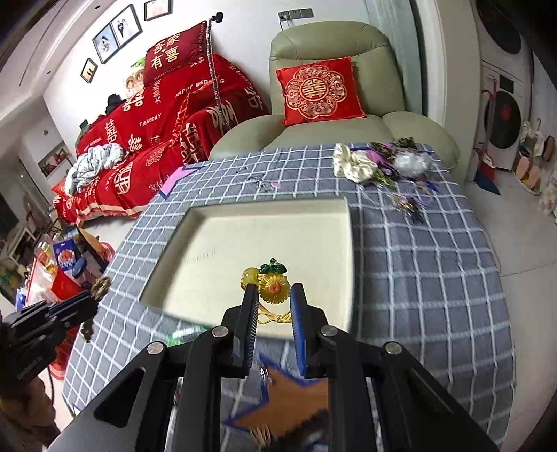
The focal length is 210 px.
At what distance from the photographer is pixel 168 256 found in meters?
0.335

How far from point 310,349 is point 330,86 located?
3.608 feet

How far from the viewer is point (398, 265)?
0.244 m

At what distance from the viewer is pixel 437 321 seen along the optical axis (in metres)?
0.182

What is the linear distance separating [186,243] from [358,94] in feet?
3.439

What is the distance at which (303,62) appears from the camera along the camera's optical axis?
896mm

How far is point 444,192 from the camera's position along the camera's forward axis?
0.997ft

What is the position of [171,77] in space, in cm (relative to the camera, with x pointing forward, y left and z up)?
(120.8, 81.2, 127.9)

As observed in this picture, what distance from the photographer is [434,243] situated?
0.248 metres

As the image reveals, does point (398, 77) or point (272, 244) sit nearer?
point (272, 244)

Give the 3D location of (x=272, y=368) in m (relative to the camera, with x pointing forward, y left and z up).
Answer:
(0.206, 0.000, -0.145)

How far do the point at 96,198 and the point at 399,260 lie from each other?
2102 millimetres

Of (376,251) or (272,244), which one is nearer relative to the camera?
(376,251)

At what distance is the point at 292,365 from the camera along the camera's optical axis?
0.664 feet

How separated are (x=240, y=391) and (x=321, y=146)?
527mm

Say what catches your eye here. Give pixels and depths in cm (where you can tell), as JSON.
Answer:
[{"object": "worktop", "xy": [418, 264], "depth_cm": 23.6}, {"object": "yellow sunflower bracelet", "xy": [273, 287]}]

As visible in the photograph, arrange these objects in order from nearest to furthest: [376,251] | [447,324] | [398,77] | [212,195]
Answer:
[447,324] < [376,251] < [212,195] < [398,77]

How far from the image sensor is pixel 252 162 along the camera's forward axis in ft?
1.710
